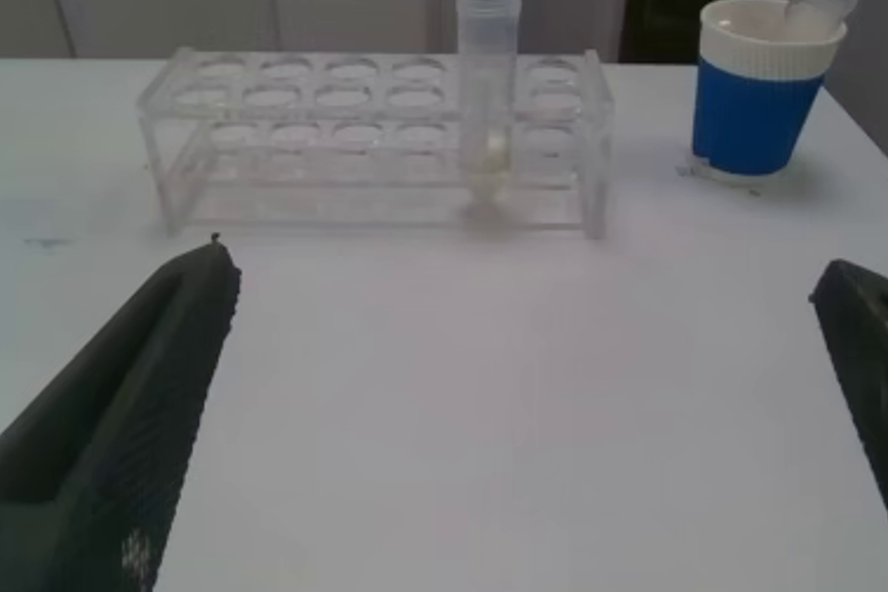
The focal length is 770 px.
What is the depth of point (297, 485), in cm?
28.4
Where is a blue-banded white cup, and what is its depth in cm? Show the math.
Position in the image: (762, 71)
Endpoints: (698, 86), (816, 94)
Size in pixels = sqrt((816 - 698)^2 + (94 - 86)^2) = 118 px
True size ≈ 6.3 cm
Depth = focal length * true size / size in pixels = 770 * 6.3 / 118 = 41.1 cm
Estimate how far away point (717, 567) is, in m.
0.26
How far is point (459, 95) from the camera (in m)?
0.39
